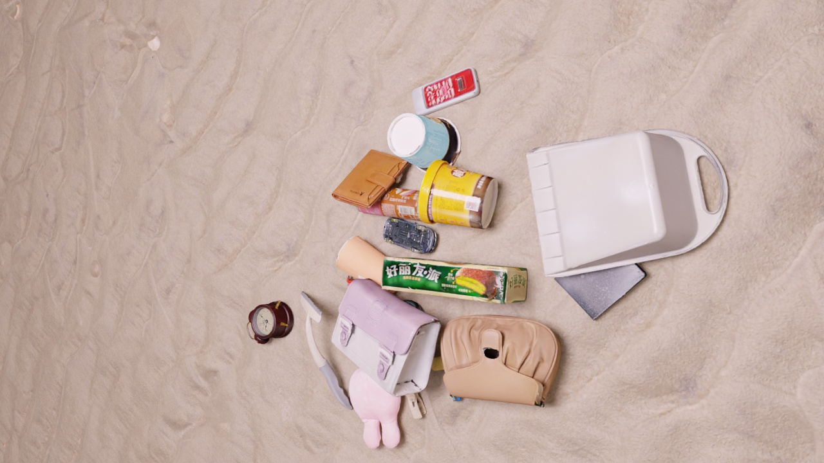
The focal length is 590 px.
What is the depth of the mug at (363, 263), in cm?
116.6
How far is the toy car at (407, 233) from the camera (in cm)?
114.9
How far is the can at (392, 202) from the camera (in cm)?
115.4
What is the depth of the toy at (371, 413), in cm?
116.0
